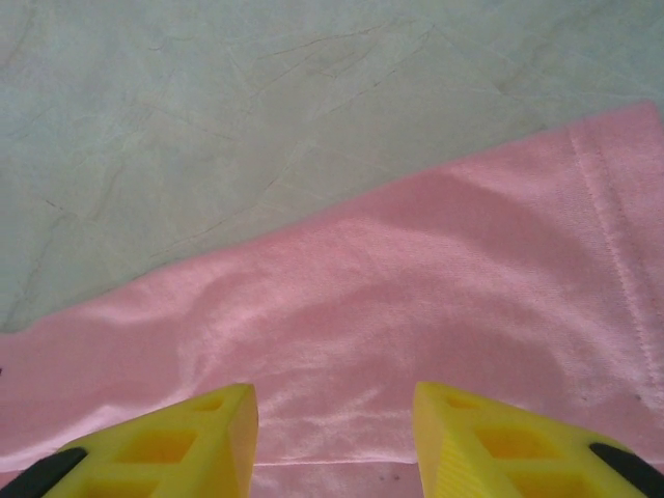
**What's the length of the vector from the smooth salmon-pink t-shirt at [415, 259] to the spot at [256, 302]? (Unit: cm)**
approx. 8.0 centimetres

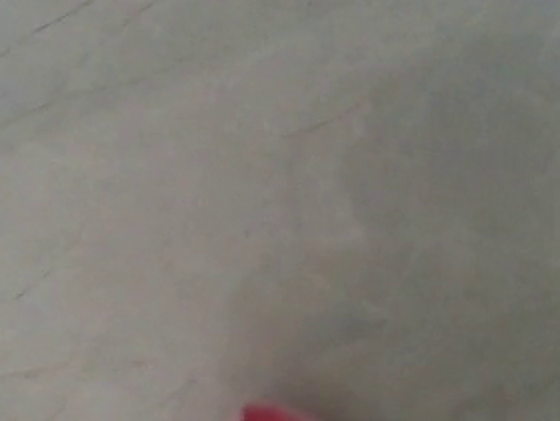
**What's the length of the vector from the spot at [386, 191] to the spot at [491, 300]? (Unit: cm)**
approx. 2.3 centimetres

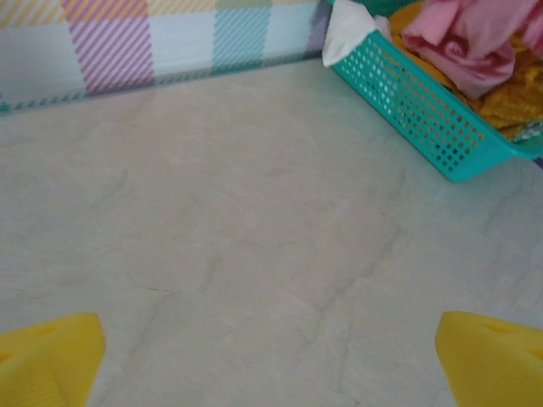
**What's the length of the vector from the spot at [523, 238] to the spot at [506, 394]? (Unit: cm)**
approx. 45.3 centimetres

